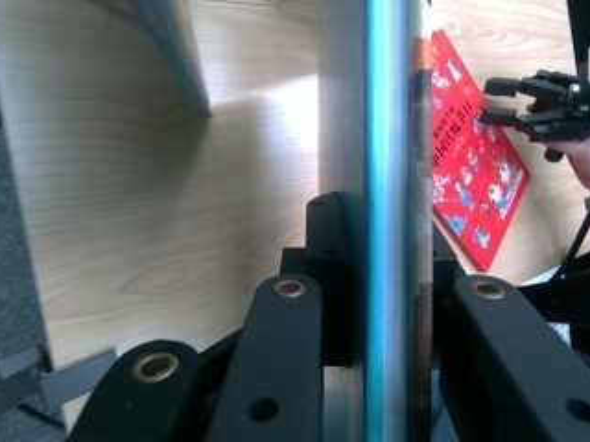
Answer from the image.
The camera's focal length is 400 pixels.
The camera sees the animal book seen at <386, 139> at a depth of seven centimetres.
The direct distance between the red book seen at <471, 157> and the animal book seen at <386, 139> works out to forty-six centimetres.
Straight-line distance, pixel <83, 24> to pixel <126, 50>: three centimetres.
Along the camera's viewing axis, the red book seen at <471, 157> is forty-seven centimetres out.
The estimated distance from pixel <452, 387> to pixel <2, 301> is ninety-three centimetres.
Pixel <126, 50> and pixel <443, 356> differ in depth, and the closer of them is pixel <443, 356>.
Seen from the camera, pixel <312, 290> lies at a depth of eight centimetres.
